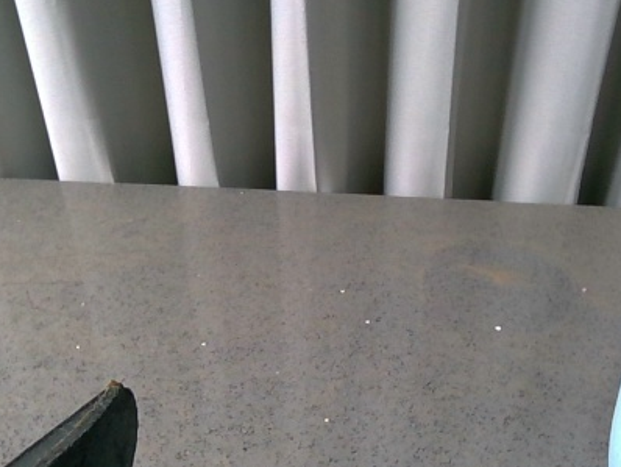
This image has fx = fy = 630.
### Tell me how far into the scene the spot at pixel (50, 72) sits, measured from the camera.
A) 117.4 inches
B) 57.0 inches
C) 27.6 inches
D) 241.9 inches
C

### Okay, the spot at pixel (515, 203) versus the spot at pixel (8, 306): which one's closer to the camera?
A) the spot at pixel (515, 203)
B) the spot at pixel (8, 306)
B

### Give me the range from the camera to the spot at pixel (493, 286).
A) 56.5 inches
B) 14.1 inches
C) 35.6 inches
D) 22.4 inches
D

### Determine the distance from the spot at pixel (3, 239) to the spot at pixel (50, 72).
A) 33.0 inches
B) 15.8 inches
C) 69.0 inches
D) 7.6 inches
D

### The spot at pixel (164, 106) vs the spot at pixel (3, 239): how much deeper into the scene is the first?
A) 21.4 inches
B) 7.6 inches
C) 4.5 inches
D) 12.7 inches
C

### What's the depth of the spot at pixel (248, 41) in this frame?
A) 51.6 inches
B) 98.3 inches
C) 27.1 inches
C

